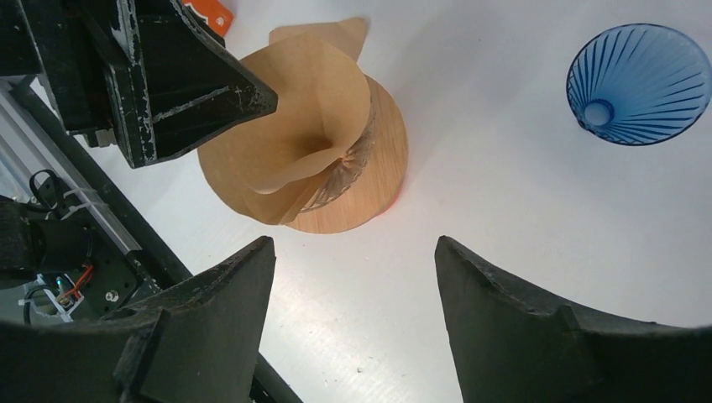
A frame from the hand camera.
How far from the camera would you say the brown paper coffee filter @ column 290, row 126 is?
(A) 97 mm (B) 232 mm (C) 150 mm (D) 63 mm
(B) 232 mm

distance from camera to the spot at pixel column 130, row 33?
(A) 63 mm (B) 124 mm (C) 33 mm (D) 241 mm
(B) 124 mm

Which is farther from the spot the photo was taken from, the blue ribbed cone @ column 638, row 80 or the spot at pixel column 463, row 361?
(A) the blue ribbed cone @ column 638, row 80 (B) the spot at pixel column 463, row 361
(A) the blue ribbed cone @ column 638, row 80

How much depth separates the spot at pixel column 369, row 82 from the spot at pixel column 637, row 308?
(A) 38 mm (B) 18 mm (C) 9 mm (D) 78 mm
(D) 78 mm

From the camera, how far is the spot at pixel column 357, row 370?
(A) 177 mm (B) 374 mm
(B) 374 mm

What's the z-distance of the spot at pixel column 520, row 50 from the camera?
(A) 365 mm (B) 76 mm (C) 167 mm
(A) 365 mm

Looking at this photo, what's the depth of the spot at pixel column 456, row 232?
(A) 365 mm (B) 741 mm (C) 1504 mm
(A) 365 mm

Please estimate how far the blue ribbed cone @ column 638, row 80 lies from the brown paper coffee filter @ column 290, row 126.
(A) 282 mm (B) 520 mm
(A) 282 mm

